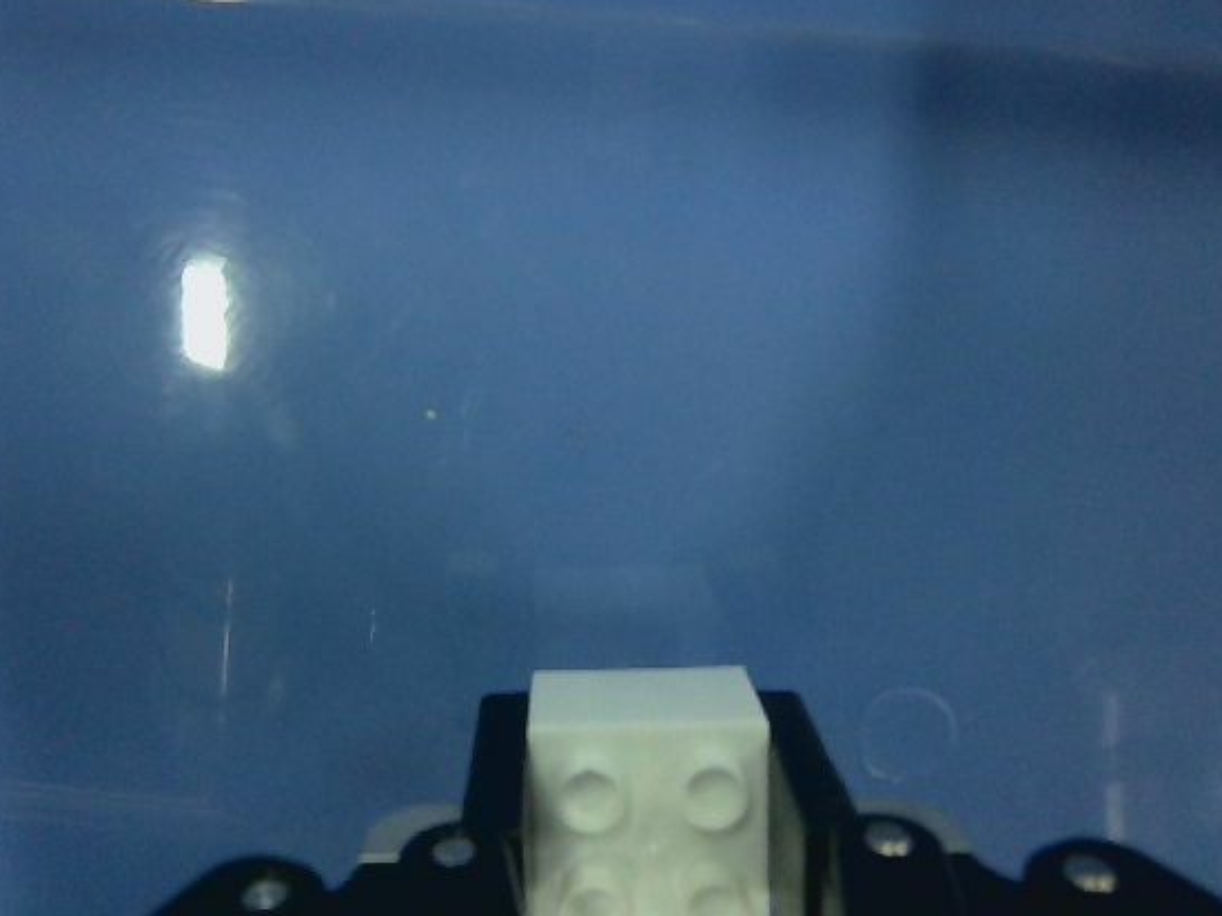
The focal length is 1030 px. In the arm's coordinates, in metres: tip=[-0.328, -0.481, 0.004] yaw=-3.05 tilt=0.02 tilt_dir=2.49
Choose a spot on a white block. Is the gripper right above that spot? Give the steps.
White block: at (648, 759)
Going straight down, the gripper lands at: (637, 756)
Offset right in the picture: about -0.001 m
Offset up in the picture: about 0.011 m
Picture right, in the arm's axes = (cos(yaw), sin(yaw)) = (cos(-3.05), sin(-3.05)) = (-0.996, -0.091)
Picture up, in the arm's axes = (-sin(yaw), cos(yaw)) = (0.091, -0.996)
Move = offset right * picture right + offset up * picture up = -0.001 * (-0.996, -0.091) + 0.011 * (0.091, -0.996) = (0.002, -0.011) m
Target = tip + move = (-0.328, -0.481) + (0.002, -0.011) = (-0.326, -0.492) m
Length of the move = sqrt(0.002^2 + (-0.011)^2) = 0.011 m
Lined up (within 0.02 m)? 0.011 < 0.02, so yes
